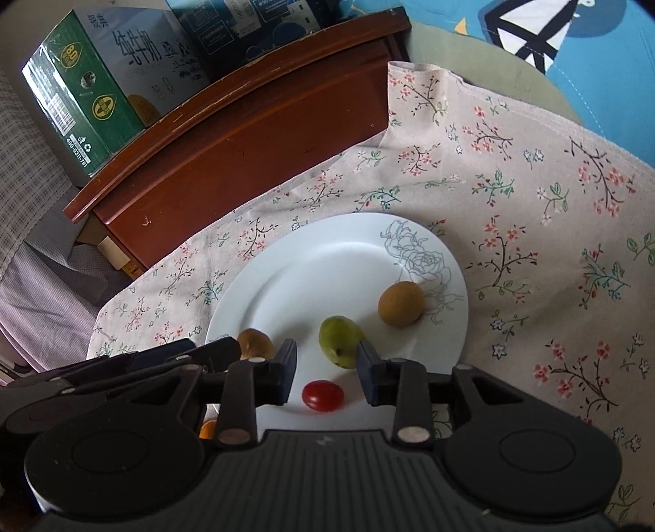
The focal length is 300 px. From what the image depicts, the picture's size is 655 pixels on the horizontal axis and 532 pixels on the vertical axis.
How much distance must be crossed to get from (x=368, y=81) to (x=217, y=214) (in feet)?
0.830

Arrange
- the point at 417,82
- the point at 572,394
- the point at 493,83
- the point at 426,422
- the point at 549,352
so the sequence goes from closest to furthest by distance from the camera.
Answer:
the point at 426,422
the point at 572,394
the point at 549,352
the point at 493,83
the point at 417,82

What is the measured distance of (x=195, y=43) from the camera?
0.415 meters

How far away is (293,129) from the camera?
32.6 centimetres

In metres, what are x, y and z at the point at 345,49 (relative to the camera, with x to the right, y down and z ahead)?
(0.024, -0.249, 0.267)

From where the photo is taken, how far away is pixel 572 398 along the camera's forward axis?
11.6 centimetres

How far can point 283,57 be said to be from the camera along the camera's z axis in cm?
25.2

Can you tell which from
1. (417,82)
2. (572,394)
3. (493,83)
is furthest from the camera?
(417,82)

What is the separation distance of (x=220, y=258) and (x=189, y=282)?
0.160 ft

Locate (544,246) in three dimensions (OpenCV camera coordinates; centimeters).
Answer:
(16.4, -2.1, 18.3)

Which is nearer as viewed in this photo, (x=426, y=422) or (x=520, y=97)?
(x=426, y=422)

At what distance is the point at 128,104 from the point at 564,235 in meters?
0.427

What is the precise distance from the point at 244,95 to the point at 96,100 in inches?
6.96

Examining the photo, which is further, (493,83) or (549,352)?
(493,83)

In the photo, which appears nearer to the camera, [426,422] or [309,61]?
[426,422]

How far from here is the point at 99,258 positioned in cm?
50.0

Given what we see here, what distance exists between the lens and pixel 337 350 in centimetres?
17.6

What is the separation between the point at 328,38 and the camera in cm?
24.6

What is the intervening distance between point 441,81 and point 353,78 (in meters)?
0.101

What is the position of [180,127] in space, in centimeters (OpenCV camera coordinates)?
(-15.5, -16.1, 27.7)

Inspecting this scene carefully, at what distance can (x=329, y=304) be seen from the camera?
0.231 meters

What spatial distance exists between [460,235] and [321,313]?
4.97 inches

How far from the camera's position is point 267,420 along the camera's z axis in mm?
180
